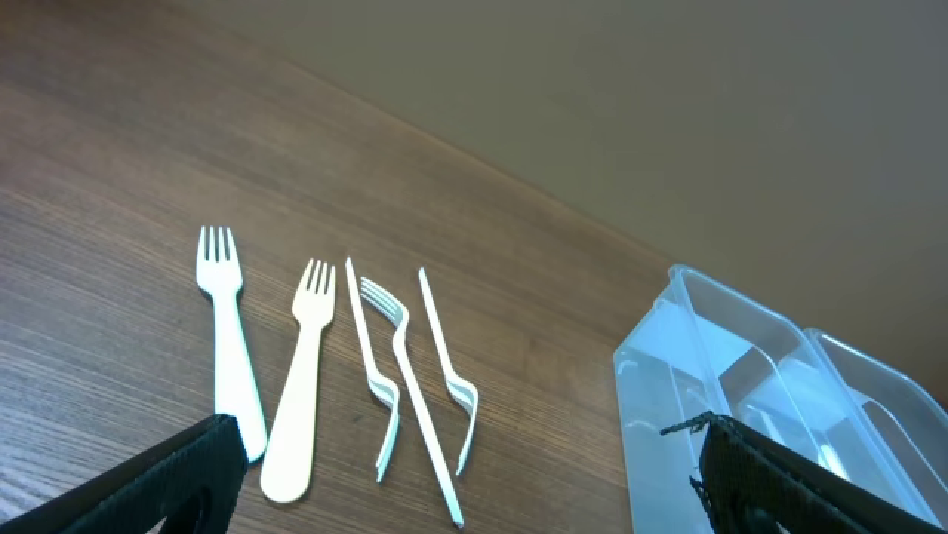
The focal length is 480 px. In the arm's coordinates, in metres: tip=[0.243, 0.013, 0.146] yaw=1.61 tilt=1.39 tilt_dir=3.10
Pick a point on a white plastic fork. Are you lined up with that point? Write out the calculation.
White plastic fork: pixel (382, 386)
Going straight down, the gripper lands: below the image
Error right in the image ≈ 0.013 m
Error up in the image ≈ 0.130 m
Image right, in the arm's axes = (cos(yaw), sin(yaw)) = (cos(1.61), sin(1.61)) = (-0.039, 0.999)
Image up, in the arm's axes = (-sin(yaw), cos(yaw)) = (-0.999, -0.039)
Move = error right · image right + error up · image up = 0.013 · (-0.039, 0.999) + 0.130 · (-0.999, -0.039) = (-0.130, 0.008) m
New position = tip + move = (0.243, 0.013) + (-0.130, 0.008) = (0.113, 0.021) m
Distance to move = √((-0.130)² + 0.008²) = 0.130 m
Lined up (within 0.02 m)? 0.130 ≥ 0.02, so no
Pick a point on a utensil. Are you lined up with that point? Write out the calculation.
Utensil: pixel (288, 462)
Going straight down, the gripper lands: below the image
Error right in the image ≈ -0.025 m
Error up in the image ≈ 0.073 m
Image right, in the arm's axes = (cos(yaw), sin(yaw)) = (cos(1.61), sin(1.61)) = (-0.039, 0.999)
Image up, in the arm's axes = (-sin(yaw), cos(yaw)) = (-0.999, -0.039)
Move = error right · image right + error up · image up = -0.025 · (-0.039, 0.999) + 0.073 · (-0.999, -0.039) = (-0.072, -0.028) m
New position = tip + move = (0.243, 0.013) + (-0.072, -0.028) = (0.171, -0.015) m
Distance to move = √((-0.072)² + (-0.028)²) = 0.077 m
Lined up (within 0.02 m)? 0.077 ≥ 0.02, so no
